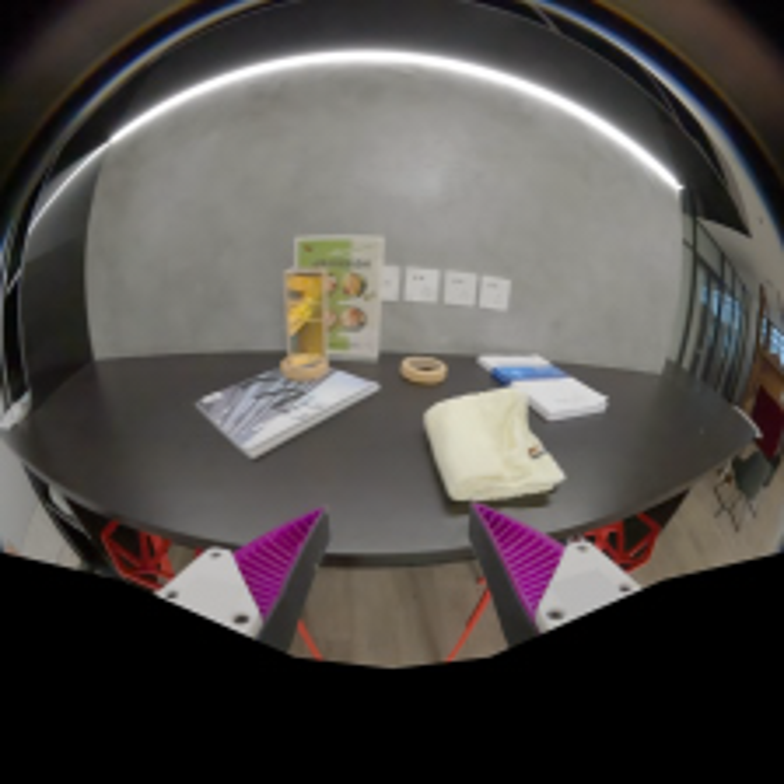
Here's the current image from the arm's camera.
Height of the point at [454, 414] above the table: 0.059 m
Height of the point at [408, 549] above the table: 0.000 m
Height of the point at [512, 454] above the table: 0.039 m
